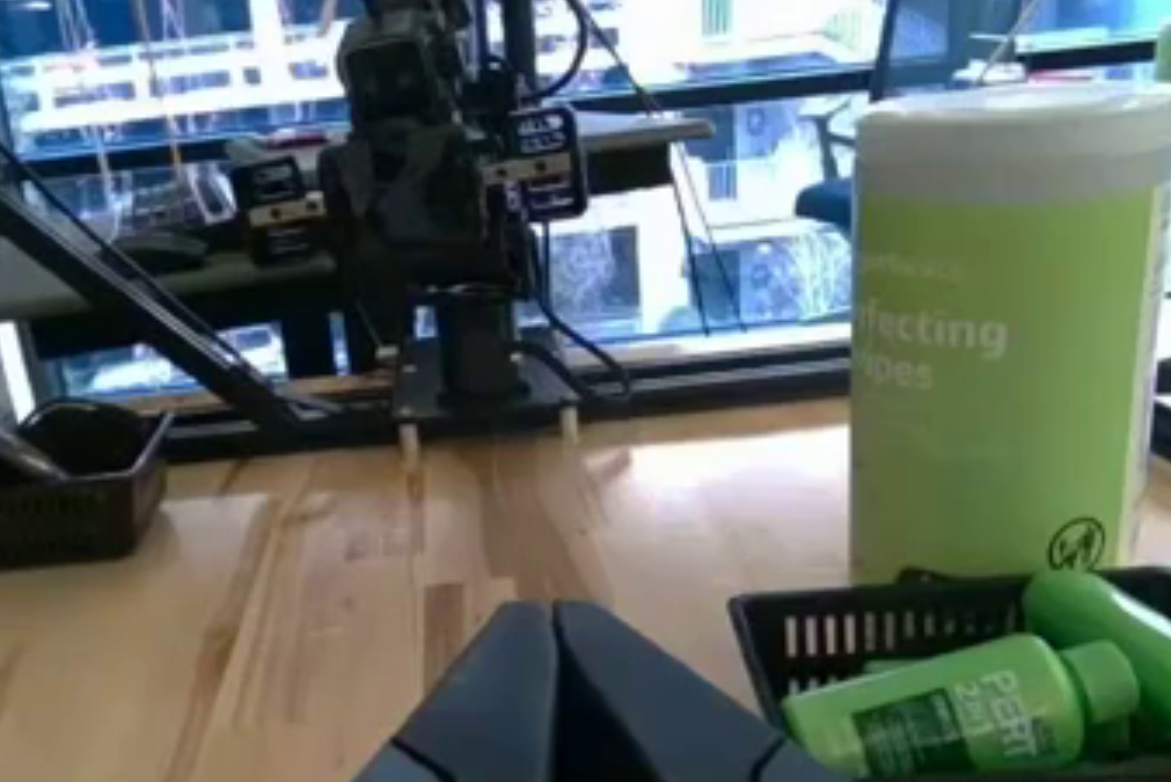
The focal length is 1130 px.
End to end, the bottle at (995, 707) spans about 4 inches.
